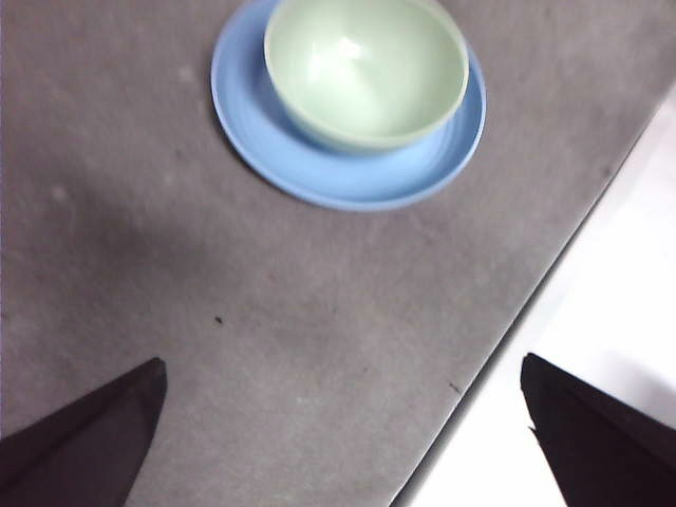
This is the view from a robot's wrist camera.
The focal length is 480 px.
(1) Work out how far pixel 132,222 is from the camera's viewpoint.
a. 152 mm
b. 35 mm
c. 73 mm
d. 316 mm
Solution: d
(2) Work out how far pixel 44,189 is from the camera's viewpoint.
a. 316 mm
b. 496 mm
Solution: a
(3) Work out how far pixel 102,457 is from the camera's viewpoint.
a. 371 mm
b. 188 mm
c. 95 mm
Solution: c
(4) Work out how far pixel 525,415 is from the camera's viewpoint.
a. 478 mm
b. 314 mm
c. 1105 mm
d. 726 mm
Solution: b
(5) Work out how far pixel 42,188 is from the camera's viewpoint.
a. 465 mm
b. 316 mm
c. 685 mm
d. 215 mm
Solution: b
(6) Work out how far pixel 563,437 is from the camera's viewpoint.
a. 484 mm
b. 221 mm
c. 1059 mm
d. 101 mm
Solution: d
